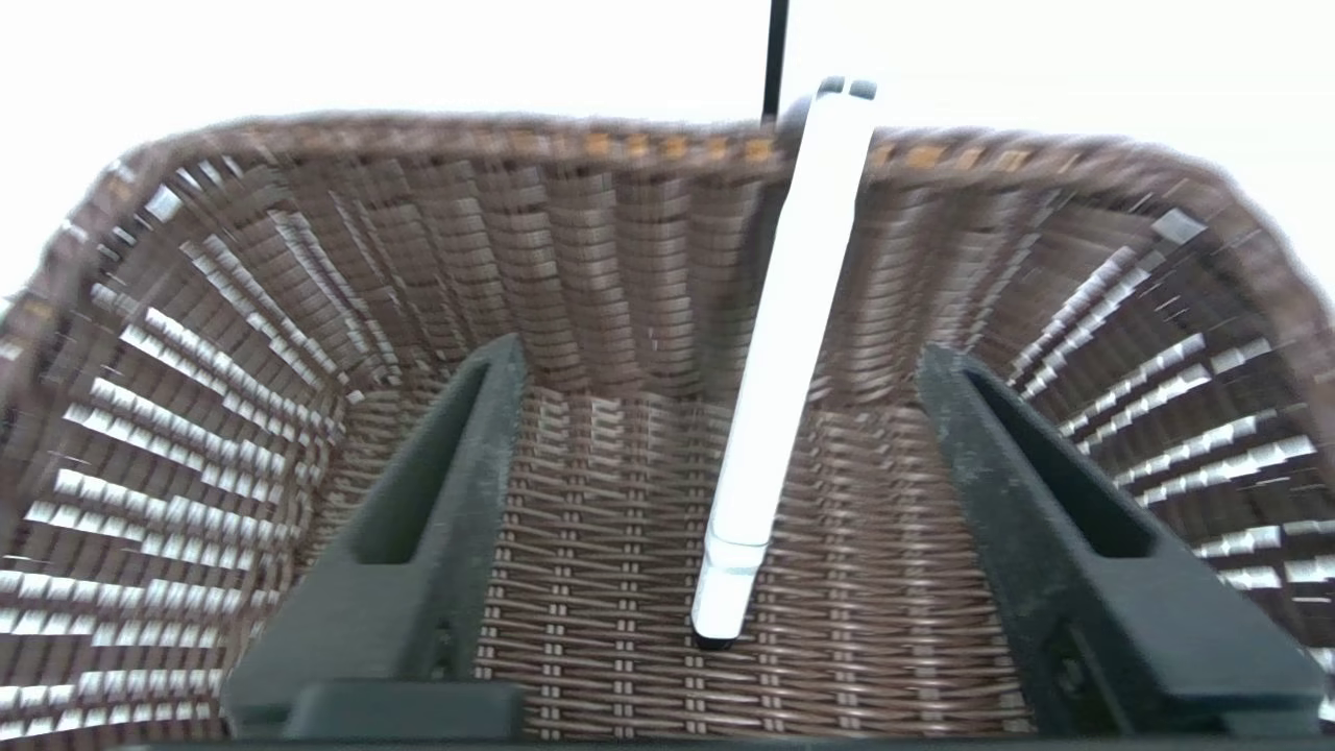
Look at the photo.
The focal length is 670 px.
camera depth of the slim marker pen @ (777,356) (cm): 16.3
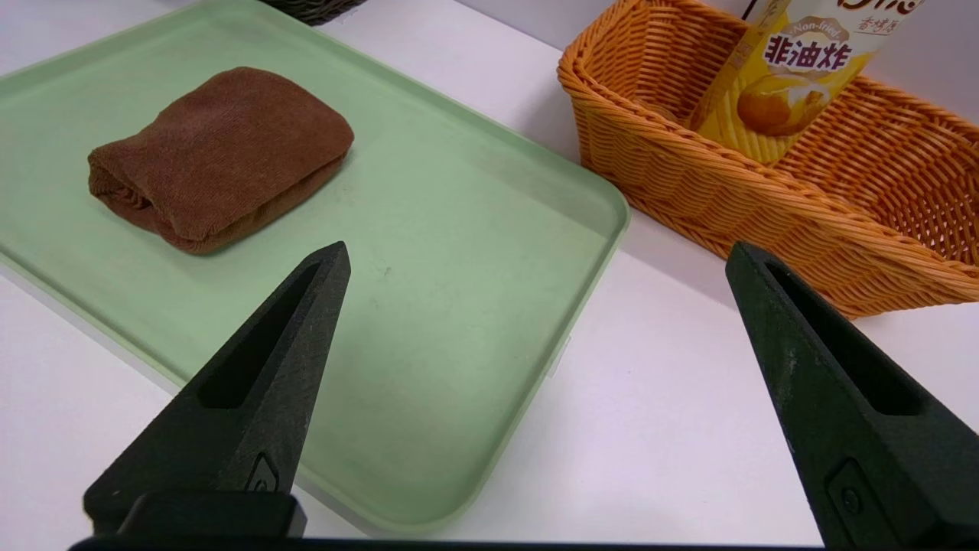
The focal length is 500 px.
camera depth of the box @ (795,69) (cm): 27.9
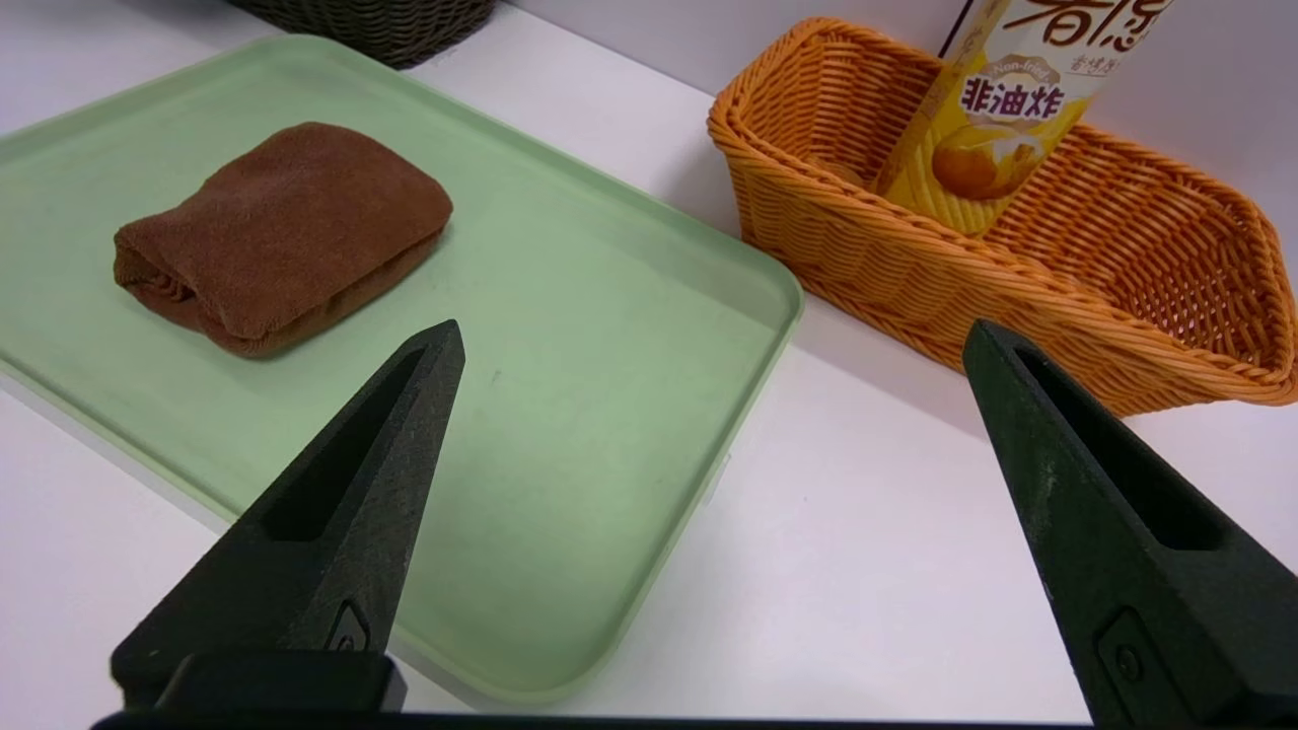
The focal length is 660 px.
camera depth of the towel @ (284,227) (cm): 26.5
